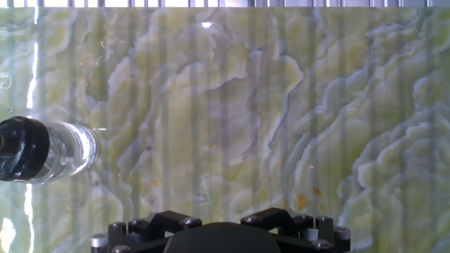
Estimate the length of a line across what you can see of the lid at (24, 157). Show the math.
True size: about 6.1 cm
Edges: (24, 117), (24, 180)
Size in pixels = 180 - 117 = 63 px
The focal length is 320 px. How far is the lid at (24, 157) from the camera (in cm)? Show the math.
Distance = focal length * true size / size in pixels = 320 * 6.1 / 63 = 31.0 cm
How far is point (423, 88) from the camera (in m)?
0.427
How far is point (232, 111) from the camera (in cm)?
42.3
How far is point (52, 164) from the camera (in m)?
0.323
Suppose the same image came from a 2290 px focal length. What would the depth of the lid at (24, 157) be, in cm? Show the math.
Distance = focal length * true size / size in pixels = 2290 * 6.1 / 63 = 221.7 cm
